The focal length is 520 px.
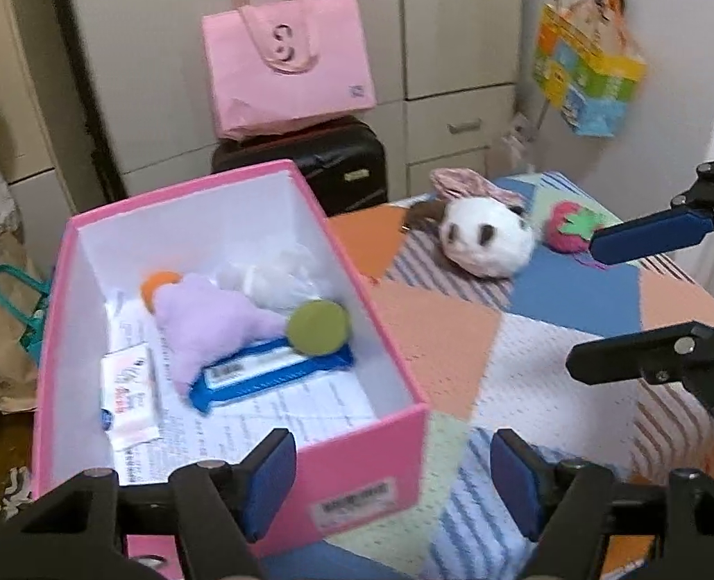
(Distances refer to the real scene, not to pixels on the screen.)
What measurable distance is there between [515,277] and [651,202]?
2.338 feet

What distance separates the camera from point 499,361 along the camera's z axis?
1.314 ft

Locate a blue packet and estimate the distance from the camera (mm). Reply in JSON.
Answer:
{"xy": [271, 370], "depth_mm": 376}

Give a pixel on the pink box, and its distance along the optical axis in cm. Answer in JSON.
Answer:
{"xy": [361, 453], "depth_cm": 24.2}

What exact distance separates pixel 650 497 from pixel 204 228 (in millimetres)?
430

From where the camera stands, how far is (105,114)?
97.7 centimetres

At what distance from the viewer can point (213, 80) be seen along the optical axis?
934 millimetres

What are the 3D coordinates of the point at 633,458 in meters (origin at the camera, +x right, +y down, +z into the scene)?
(0.196, 0.119, 0.318)

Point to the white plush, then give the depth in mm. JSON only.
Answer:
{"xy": [486, 234], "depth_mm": 428}

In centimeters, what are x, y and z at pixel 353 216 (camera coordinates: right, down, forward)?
(-0.4, -8.3, 57.6)

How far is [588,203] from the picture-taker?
1.877 feet

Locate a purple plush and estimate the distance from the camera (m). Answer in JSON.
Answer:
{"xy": [212, 325], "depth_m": 0.374}

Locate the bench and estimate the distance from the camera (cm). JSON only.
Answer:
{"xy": [556, 335], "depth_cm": 41.7}

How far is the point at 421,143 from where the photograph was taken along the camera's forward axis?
1.345m

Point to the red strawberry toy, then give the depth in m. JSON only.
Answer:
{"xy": [567, 232], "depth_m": 0.476}

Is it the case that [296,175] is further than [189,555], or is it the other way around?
[296,175]

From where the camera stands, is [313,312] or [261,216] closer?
[313,312]

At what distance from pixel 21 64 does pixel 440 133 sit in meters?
1.087

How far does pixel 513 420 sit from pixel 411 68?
105.8 cm

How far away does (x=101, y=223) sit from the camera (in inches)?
16.40

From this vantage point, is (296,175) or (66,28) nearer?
(296,175)

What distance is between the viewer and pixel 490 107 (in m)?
1.354

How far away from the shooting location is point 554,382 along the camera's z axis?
378 millimetres
